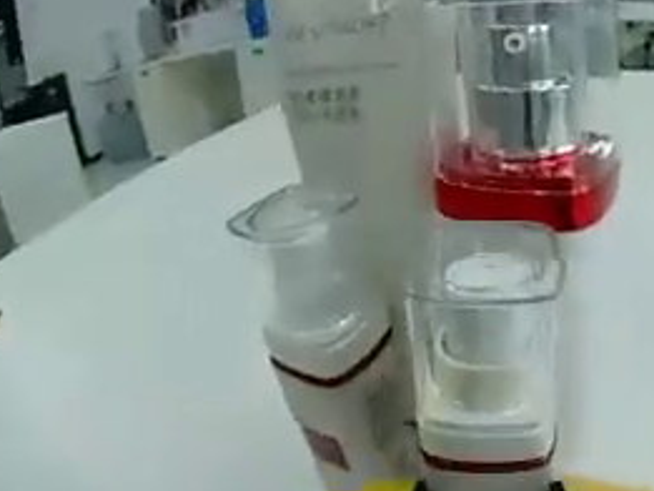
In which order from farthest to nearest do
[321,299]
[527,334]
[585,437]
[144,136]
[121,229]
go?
[144,136] > [121,229] > [585,437] > [321,299] > [527,334]

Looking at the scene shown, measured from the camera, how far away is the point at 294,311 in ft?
0.43

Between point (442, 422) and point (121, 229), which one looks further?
point (121, 229)

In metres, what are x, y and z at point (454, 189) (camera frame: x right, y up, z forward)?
(0.026, 0.012, 0.107)

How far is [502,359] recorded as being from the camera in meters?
0.09

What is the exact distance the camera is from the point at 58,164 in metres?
1.91

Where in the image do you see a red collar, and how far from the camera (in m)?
(527, 189), 0.097 m

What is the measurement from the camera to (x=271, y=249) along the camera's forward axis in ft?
0.42

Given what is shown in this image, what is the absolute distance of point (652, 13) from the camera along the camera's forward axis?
1.99 meters

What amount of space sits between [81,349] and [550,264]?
33.4cm

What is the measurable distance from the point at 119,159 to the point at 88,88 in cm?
70.4

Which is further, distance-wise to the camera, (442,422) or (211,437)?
(211,437)

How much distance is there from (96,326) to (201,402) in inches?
5.63

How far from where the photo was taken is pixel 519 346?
8.9 centimetres

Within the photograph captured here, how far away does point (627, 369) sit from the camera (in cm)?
20.7

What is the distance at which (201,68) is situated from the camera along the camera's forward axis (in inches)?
145.20

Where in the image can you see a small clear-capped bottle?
[484,374]

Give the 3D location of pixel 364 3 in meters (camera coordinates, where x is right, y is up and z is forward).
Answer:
(0.006, 0.056, 0.116)

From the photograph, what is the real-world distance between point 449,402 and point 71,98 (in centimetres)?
489.4

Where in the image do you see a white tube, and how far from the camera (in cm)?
(357, 36), 12.0 cm
